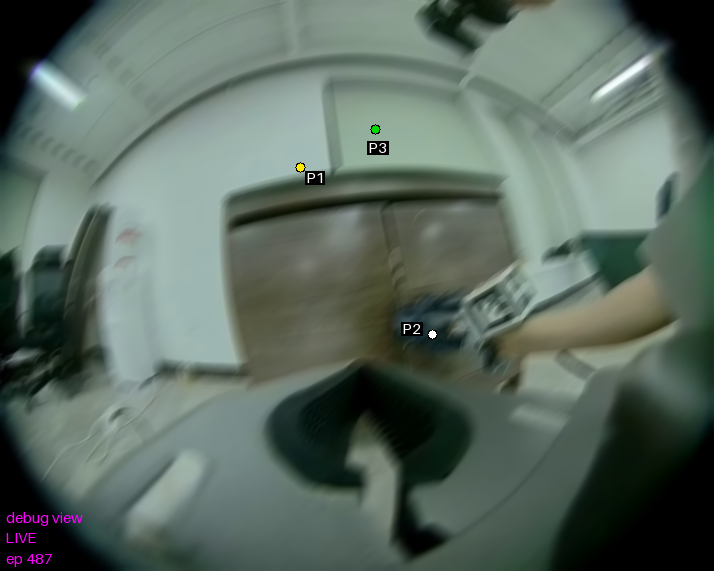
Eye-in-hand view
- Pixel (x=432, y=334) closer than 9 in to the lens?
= no
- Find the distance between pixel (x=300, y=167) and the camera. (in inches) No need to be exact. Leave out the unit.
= 34
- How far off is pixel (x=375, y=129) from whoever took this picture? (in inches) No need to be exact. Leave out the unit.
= 43
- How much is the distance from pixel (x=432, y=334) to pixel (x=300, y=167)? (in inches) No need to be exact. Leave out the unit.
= 43
